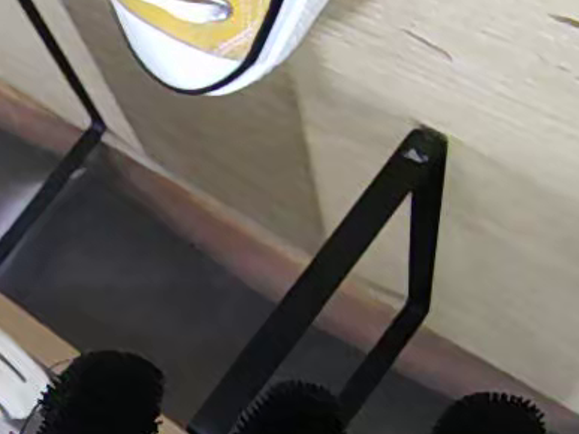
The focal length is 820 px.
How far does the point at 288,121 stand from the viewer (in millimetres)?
414

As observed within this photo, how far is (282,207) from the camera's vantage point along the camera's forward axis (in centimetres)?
51.7

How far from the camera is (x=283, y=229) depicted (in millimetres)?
548

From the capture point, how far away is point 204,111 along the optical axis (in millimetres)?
470

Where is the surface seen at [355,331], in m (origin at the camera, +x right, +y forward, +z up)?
(0.040, 0.538, -0.075)

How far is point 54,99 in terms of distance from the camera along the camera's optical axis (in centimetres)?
62.9

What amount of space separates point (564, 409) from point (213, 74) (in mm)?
310

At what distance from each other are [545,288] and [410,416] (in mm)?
161

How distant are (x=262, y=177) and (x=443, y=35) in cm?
21.9

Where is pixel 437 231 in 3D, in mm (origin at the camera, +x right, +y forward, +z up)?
(67, 409, -9)

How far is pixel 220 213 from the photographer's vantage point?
0.59m

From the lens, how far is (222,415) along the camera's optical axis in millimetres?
303

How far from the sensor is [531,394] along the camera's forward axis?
1.640ft

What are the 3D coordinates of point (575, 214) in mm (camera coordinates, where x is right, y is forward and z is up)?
(102, 331, -1)

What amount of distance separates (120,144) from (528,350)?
328 mm

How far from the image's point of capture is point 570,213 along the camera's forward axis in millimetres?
330
